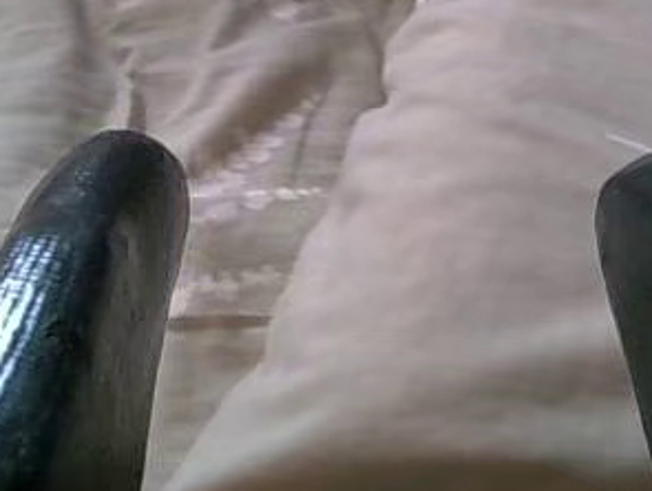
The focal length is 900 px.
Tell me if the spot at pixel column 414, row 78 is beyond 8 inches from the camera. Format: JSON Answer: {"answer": true}
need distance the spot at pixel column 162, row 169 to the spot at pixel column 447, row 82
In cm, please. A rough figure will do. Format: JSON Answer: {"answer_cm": 24}
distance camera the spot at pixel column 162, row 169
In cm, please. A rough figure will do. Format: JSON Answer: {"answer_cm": 10}
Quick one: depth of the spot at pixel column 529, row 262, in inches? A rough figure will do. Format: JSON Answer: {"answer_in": 10}
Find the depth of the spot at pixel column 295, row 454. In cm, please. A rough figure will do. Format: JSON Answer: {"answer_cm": 25}
